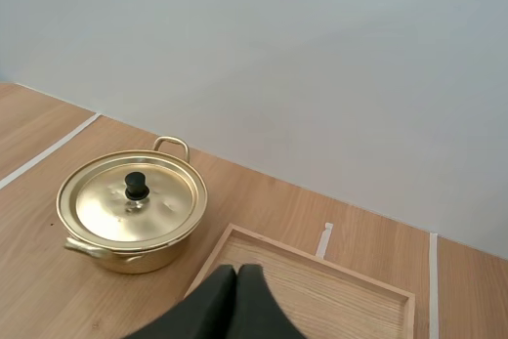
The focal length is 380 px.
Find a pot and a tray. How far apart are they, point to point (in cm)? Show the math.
Pot: pixel (133, 203), depth ≈ 43.7 cm
Tray: pixel (354, 316), depth ≈ 45.7 cm
Gap across the image ≈ 29.3 cm
Depth gap = 45.7 − 43.7 = 2.0 cm
Straight-line distance = √(gap across the image² + depth gap²) = √(29.3² + 2.0²) = 29.4 cm
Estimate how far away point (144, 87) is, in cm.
60.5
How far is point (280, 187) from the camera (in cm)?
61.9
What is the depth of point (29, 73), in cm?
66.6
